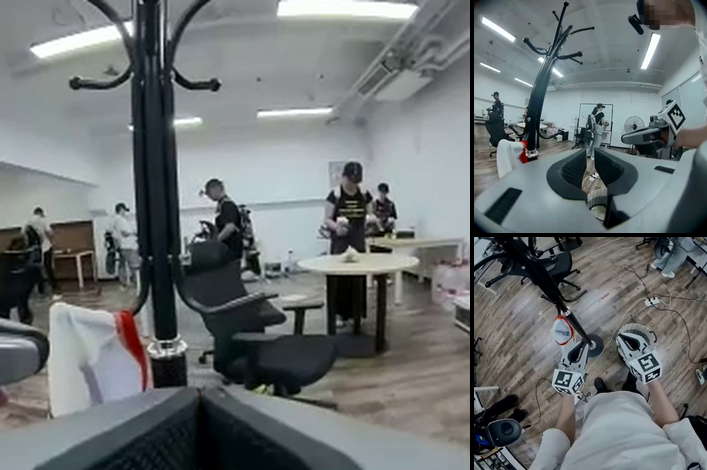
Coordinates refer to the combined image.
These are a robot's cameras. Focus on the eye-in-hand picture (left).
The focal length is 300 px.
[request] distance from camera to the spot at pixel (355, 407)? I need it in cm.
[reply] Roughly 160.2 centimeters from the viewpoint.
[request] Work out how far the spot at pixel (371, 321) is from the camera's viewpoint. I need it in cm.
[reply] Estimated at 294.6 centimeters.
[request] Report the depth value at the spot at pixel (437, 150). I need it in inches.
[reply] That's 146.8 inches.
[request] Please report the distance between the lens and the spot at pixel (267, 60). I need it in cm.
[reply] The depth is 397.4 centimeters.
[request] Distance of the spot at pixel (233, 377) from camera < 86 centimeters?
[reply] no
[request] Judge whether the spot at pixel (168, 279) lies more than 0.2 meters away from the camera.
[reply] yes
